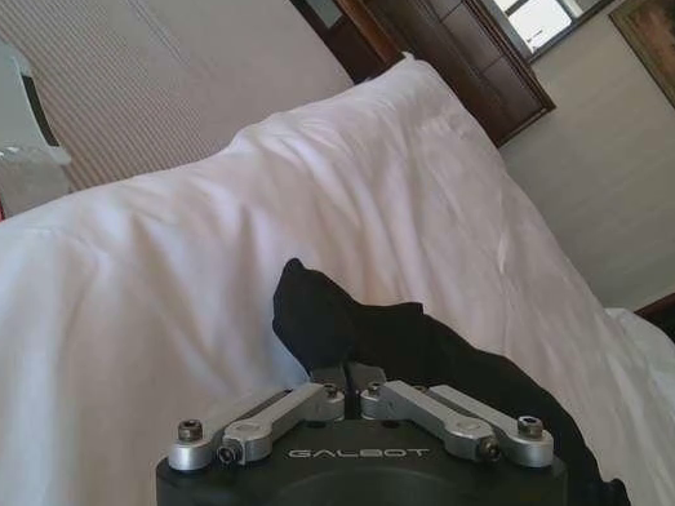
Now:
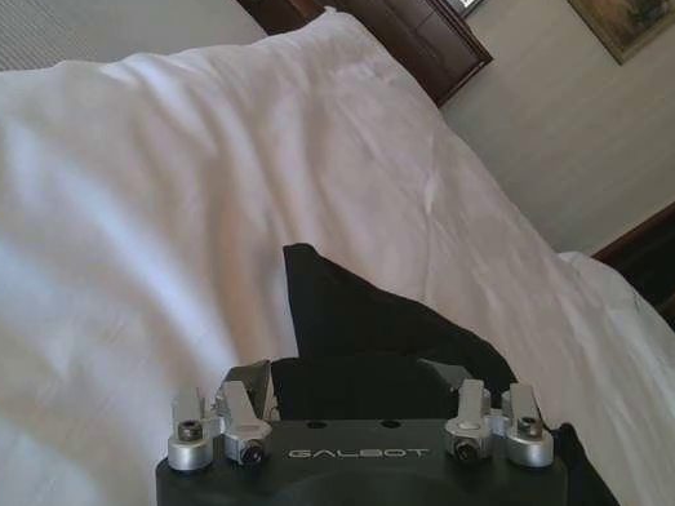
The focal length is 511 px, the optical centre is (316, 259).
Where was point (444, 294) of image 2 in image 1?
[518, 352]
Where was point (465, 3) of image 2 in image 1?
[530, 47]
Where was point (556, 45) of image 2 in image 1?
[621, 98]
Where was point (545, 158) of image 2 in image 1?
[598, 207]
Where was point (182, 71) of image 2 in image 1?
[326, 147]
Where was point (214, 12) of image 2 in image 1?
[307, 55]
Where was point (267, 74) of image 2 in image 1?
[379, 142]
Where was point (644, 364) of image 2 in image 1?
out of view
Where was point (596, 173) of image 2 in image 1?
[650, 228]
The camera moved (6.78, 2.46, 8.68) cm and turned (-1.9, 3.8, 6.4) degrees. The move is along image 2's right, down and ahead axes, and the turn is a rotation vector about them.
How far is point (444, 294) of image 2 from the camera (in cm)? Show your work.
Match in image 1: (518, 352)
Lens distortion: small
With the camera's turn undone = (518, 352) rotated by (1.9, -3.8, -6.4) degrees = (487, 312)
Parallax in x = 487 - 444 = 43 px
Pixels from centre = 487 - 316 = 171 px
Depth = (focal length × move right - pixels from centre × move ahead) / parallax = (511 × 6.78 - 171 × 8.68) / 43 = (3464.58 - 1484.28) / 43 = 1980.3 / 43 = 46.1 cm
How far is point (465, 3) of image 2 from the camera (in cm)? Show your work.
Match in image 1: (530, 47)
Lens distortion: small
With the camera's turn undone = (530, 47) rotated by (1.9, -3.8, -6.4) degrees = (469, 12)
Parallax in y = 12 - 3 = 9 px, too small to triangulate
Depth by eye ≈ 305.1 cm
